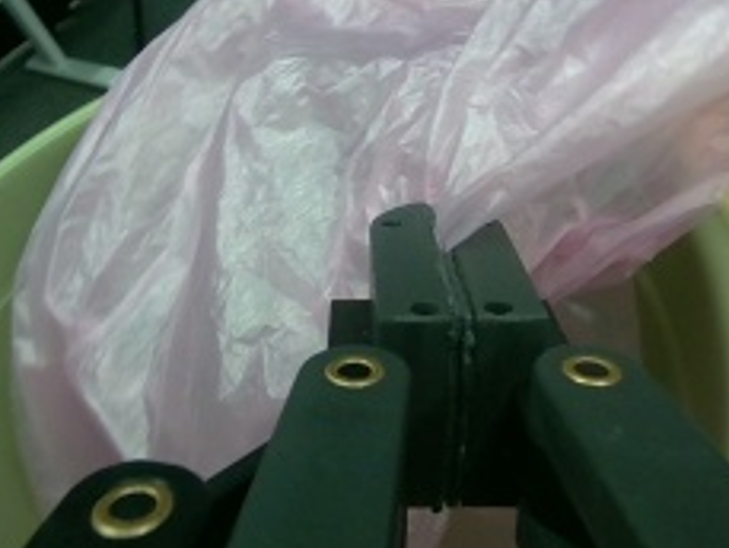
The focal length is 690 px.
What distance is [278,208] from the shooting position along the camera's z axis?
15.5 centimetres

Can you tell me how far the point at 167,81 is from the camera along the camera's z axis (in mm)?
182

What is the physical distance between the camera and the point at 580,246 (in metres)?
0.123

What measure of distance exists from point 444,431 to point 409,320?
0.044 feet

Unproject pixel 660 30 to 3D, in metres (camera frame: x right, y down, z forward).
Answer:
(0.048, -0.039, 0.110)

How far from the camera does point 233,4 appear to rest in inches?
7.36

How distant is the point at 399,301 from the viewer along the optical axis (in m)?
0.086

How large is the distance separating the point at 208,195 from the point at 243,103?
26 mm

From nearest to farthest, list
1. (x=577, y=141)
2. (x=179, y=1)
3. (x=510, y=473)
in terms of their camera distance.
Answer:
(x=510, y=473), (x=577, y=141), (x=179, y=1)

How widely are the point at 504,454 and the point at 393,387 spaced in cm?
1.9

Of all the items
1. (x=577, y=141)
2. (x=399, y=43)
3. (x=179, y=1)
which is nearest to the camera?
(x=577, y=141)

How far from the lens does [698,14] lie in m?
0.108

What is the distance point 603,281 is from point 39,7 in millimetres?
2176

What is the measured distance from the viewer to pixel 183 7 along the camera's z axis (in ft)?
6.192

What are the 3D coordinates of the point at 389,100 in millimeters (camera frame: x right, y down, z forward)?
(6, -40, 158)

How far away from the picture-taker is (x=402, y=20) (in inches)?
6.70

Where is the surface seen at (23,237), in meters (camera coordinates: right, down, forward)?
(-0.103, -0.011, 0.210)

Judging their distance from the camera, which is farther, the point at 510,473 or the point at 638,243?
the point at 638,243

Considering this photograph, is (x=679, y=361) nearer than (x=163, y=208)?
Yes

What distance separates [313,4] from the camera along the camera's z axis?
0.591ft

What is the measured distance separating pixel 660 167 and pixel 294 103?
87 mm

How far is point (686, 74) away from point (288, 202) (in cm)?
8.5

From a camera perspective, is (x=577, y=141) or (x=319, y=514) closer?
(x=319, y=514)
